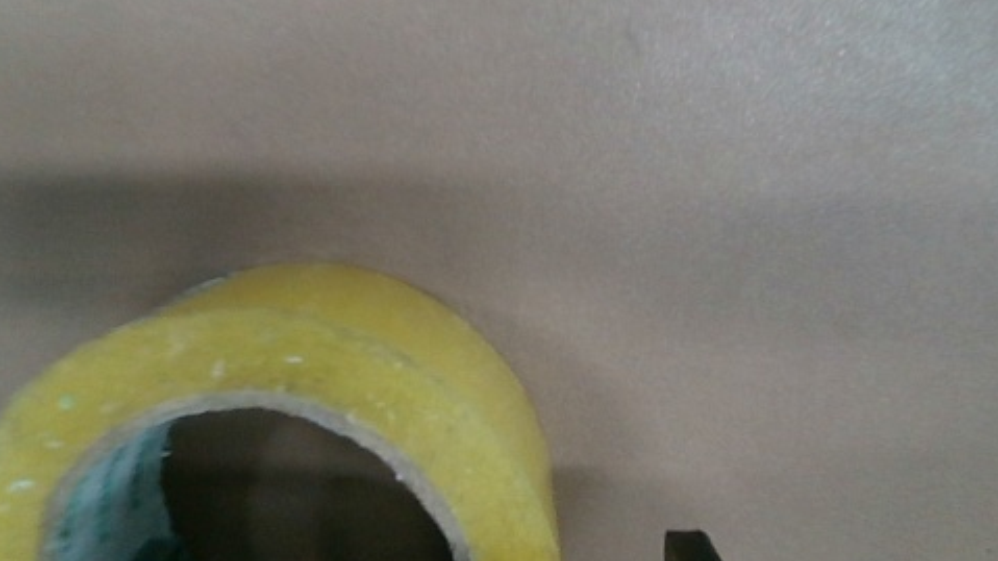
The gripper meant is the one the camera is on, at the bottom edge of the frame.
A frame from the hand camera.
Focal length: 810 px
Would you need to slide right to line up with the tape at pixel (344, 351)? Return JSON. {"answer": false}
